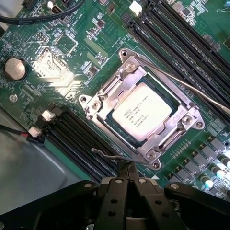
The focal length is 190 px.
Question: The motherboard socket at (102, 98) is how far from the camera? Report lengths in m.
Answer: Roughly 0.173 m.

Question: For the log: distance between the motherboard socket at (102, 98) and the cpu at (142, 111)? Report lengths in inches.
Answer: The distance is about 1.5 in.

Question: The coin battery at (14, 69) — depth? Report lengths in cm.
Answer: Close to 17.2 cm.

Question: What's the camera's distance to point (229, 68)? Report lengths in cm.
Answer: About 15.9 cm.

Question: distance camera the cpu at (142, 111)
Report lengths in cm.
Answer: Roughly 16.6 cm.

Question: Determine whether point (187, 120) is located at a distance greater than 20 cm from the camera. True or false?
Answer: False

